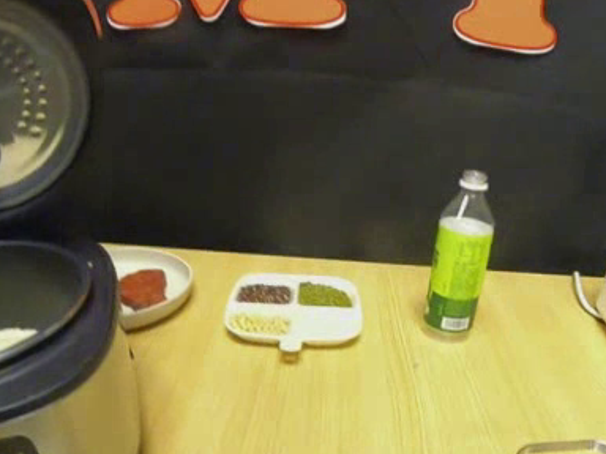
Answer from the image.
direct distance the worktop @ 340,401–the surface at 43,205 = 12.7 in.
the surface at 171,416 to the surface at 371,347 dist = 9.2 in.
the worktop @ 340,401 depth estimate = 17.0 in.
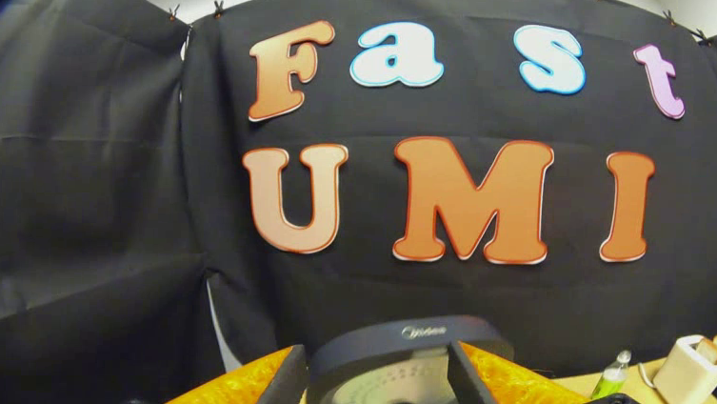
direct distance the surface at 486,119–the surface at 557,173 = 8.6 in.
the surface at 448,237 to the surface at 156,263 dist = 30.9 in.
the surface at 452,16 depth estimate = 25.4 in.
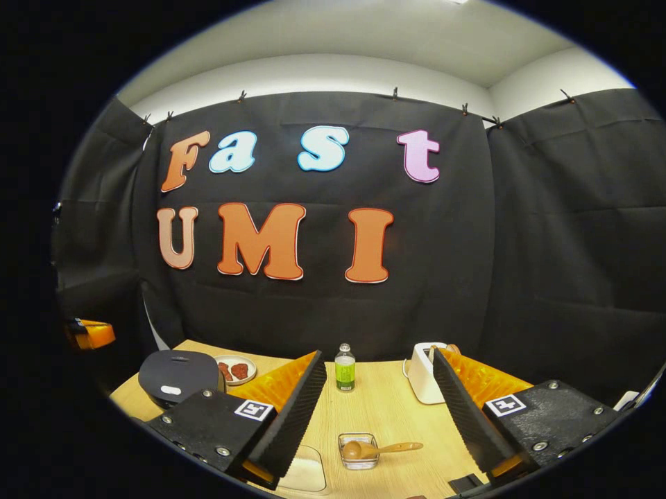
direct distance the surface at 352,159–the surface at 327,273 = 19.7 in.
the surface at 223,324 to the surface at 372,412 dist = 27.9 in.
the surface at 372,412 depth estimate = 17.5 in.
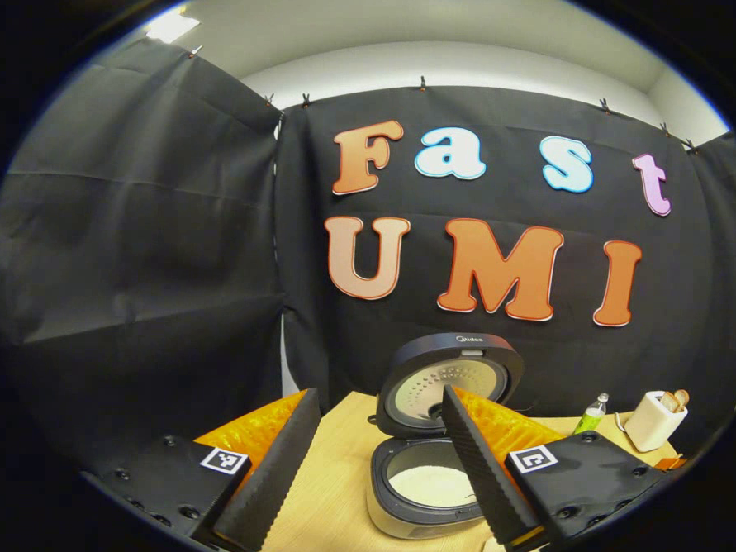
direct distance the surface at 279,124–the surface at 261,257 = 29.5 in.
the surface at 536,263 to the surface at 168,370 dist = 44.4 in.
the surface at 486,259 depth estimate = 28.3 in.
